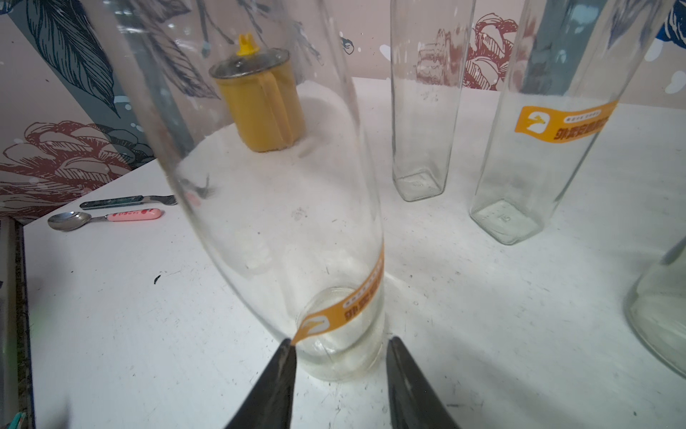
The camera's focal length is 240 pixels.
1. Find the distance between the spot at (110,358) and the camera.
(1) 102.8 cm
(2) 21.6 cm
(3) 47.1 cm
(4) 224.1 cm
2
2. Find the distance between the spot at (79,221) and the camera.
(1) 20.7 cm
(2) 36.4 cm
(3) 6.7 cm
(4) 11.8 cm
2
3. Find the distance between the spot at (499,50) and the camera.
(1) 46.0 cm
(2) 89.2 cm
1
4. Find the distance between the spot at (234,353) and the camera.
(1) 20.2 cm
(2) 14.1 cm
1
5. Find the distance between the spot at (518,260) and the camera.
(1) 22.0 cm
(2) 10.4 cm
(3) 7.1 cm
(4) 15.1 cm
1
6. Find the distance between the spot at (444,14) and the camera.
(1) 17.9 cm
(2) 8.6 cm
1
